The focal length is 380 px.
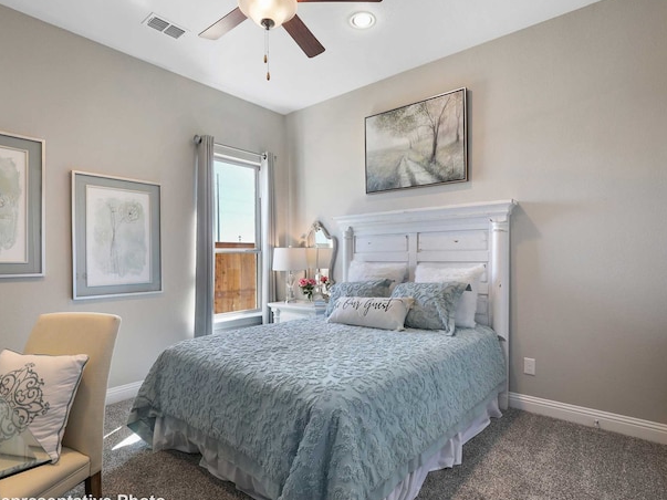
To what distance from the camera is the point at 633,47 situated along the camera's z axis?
2.51 metres

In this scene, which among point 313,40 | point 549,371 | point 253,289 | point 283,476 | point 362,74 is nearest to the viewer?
point 283,476

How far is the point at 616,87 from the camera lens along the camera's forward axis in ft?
8.40

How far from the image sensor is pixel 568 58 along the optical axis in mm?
2754

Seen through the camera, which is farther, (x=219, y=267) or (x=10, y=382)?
(x=219, y=267)

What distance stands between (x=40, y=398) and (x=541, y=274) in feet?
10.1

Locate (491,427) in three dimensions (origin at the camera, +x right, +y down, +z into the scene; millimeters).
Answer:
(1094, 1227, 2607)

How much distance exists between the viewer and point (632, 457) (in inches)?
86.9

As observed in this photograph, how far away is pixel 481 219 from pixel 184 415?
8.29 feet

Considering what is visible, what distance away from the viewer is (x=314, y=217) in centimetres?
439

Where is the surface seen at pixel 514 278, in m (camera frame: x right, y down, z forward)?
(1.43, 0.22, 2.97)

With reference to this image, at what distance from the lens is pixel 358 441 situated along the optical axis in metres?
1.45

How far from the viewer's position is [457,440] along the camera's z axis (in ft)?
6.98

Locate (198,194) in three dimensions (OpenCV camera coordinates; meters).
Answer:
(-1.32, -0.55, 3.70)

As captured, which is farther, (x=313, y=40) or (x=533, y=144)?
(x=533, y=144)

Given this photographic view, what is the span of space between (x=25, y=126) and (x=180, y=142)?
1190 millimetres

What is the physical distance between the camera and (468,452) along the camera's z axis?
7.40ft

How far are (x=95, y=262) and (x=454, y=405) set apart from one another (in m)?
2.86

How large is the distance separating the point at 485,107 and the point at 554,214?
1045 millimetres

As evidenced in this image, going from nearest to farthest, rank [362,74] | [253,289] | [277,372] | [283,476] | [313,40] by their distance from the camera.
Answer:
[283,476]
[277,372]
[313,40]
[362,74]
[253,289]

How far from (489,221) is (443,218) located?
1.26ft

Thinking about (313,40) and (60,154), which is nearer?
(313,40)

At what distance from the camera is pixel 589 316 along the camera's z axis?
2.66m
